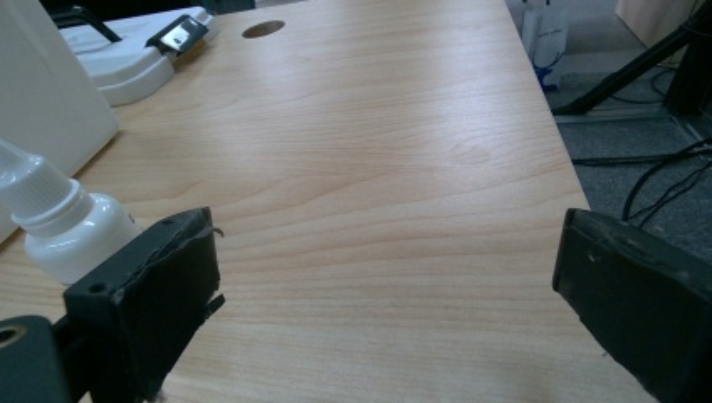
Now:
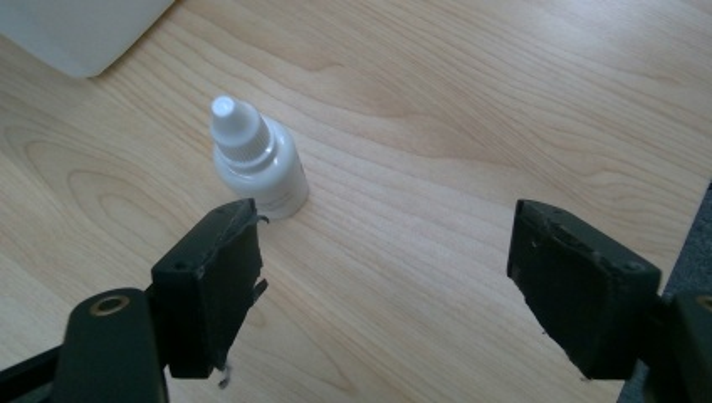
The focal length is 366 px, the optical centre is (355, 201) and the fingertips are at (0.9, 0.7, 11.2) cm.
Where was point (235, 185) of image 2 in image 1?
[47, 258]
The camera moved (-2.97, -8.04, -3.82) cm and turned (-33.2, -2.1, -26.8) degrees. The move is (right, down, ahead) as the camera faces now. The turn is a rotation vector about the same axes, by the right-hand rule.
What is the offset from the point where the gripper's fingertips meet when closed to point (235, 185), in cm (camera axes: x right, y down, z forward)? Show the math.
Same point in image 1: (47, 258)
Lens distortion: small
Without the rotation = (47, 258) rotated by (33.2, 2.1, 26.8) degrees = (70, -134)
Shift in y = -134 - 185 = -319 px
Pixels from centre = -134 - 201 = -335 px
Depth = (focal length · move down - pixels from centre · move ahead) / shift = (366 · (-8.04) - (-335) · (-3.82)) / (-319) = (-2942.64 - 1279.7) / (-319) = -4222.34 / (-319) = 13.2 cm
Right of the camera = (x - centre x) · depth / focal length = (235 - 355) · 13.2 / 366 = -4.3 cm
Down from the camera = (y - centre y) · depth / focal length = (185 - 201) · 13.2 / 366 = -0.6 cm
Offset = (right, down, depth) - fingertips = (-4.3, -0.6, 13.2) - (0.9, 0.7, 11.2) = (-5.2, -1.3, 2.0) cm
Would closing now pinch that exact spot? no
